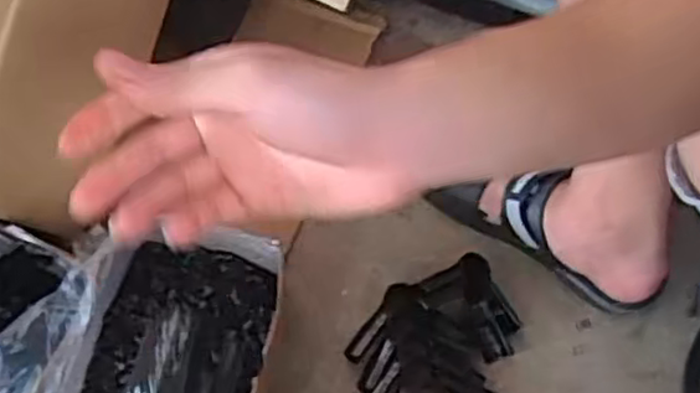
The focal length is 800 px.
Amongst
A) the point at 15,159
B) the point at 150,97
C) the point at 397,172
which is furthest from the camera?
the point at 15,159

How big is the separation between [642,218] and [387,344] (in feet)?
0.771

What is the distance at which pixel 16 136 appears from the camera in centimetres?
66.7

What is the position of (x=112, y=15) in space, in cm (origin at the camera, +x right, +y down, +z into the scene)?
(-21.3, -16.2, 71.4)

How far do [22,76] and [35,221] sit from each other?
0.125 metres

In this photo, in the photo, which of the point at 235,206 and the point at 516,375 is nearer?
the point at 235,206

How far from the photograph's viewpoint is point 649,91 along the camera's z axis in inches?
14.71

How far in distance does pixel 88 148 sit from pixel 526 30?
0.206m

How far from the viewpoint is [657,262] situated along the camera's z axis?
67.8 centimetres

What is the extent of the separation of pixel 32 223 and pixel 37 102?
0.345ft

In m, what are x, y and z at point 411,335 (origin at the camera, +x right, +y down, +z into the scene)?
(0.054, 0.123, 0.710)

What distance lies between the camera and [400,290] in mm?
713

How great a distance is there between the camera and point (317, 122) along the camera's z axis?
327 millimetres

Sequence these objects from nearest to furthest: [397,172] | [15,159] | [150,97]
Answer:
[150,97] → [397,172] → [15,159]

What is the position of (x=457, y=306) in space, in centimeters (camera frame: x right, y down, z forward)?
(9.5, 9.8, 71.4)

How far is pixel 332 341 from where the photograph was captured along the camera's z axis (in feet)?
2.365

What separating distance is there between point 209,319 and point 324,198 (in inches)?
13.01

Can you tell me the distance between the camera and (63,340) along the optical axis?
1.985 ft

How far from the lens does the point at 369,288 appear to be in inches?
29.36

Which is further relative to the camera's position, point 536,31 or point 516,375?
point 516,375

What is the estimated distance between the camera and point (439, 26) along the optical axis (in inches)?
34.33

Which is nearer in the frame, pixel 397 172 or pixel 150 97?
pixel 150 97

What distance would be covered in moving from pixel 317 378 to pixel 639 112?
0.418 metres
